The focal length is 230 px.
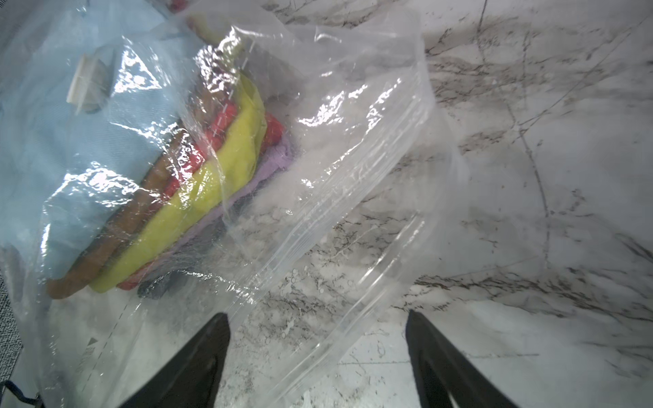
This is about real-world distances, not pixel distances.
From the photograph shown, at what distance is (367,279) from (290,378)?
11.0cm

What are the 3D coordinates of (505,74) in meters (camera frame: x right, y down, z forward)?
(0.151, -0.093, 0.184)

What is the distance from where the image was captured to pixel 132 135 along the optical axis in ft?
0.598

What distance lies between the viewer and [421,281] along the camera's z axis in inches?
6.94

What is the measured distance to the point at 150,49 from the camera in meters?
0.166

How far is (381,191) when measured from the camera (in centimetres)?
20.9

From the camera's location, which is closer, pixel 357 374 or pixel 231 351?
pixel 357 374

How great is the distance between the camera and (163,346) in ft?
0.968

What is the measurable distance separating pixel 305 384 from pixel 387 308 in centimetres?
9.6

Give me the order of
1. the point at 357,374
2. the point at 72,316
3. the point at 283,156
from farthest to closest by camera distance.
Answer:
the point at 72,316 > the point at 283,156 > the point at 357,374

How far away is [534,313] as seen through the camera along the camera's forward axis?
0.469 ft

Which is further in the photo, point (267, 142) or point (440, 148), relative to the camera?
point (267, 142)

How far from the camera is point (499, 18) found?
19.8cm

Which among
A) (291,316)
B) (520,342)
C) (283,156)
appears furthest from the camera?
(283,156)

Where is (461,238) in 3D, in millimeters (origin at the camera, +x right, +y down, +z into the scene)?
(107, 28, 171)

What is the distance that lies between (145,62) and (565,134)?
0.991 ft

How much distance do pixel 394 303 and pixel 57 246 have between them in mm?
294

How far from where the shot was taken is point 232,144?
0.207 m

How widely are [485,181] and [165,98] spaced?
25.1 cm

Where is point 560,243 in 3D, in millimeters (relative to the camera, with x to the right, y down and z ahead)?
(154, 27, 145)

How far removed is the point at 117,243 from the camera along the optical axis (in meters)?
0.220

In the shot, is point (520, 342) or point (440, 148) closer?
point (520, 342)

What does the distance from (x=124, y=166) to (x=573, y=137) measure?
0.336 m
